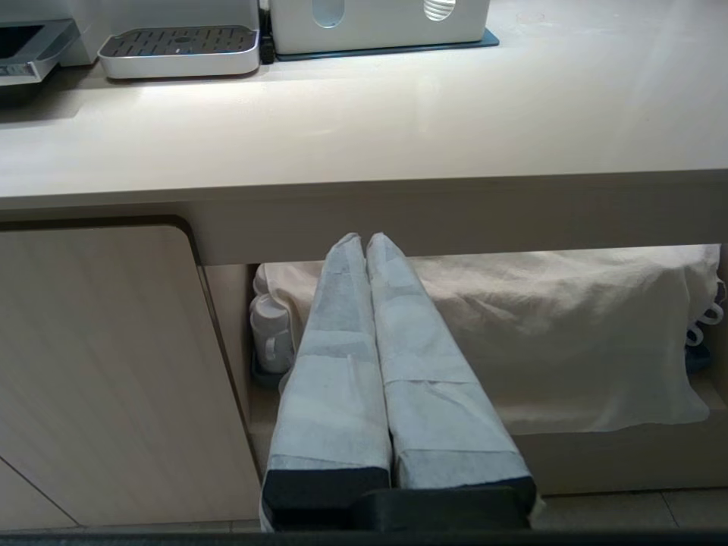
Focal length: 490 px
Let me know the depth of the spot at pixel <330, 107>.
Answer: Roughly 53.4 cm.
How far back from the lens is the spot at pixel <32, 99>?
Answer: 53.1 cm from the camera.
Measure how far the spot at pixel <695, 104> and the spot at pixel <660, 86> are from each other.
Answer: Just about 4.5 cm.
quick q: the spot at pixel <12, 114> under 100 cm from the cam?
Answer: Yes.
what depth is the spot at pixel <274, 381> at
Answer: The depth is 81.2 cm.
Can you tell if the spot at pixel <641, 365> is closer to the camera than the spot at pixel <695, 104>?
Answer: No.
